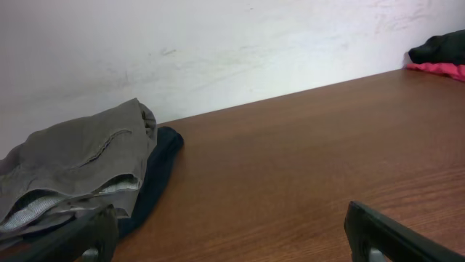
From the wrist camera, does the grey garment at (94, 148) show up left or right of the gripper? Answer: left
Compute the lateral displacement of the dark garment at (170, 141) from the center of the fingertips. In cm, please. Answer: left: 11.9
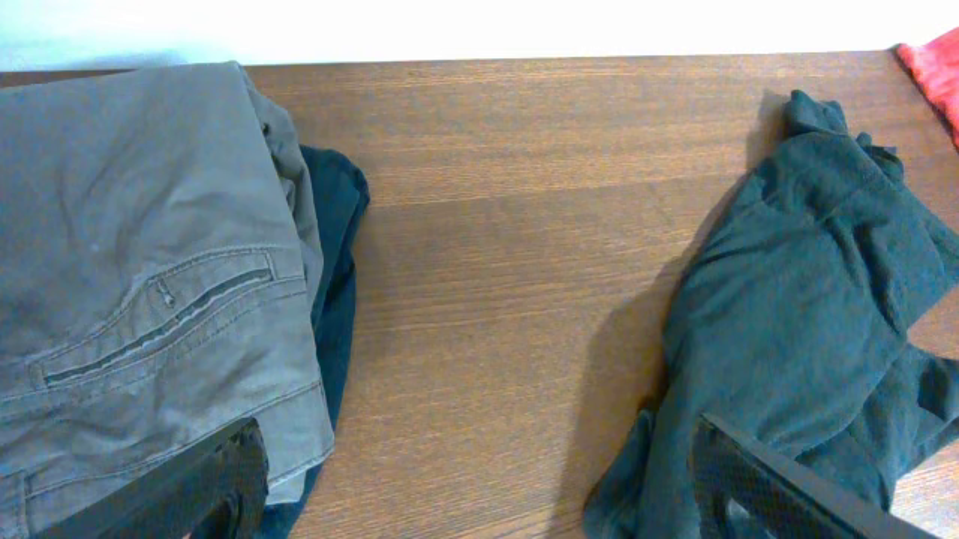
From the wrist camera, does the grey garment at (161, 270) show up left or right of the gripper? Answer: left
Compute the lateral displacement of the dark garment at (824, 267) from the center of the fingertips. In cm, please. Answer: right: 29.5
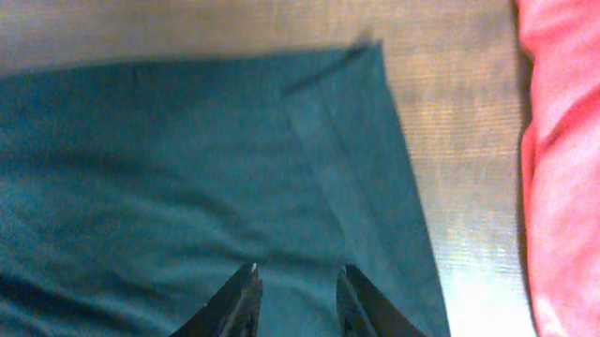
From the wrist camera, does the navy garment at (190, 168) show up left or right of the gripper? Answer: left
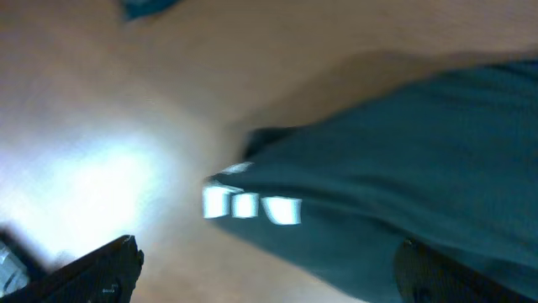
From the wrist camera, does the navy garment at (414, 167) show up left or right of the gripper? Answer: right
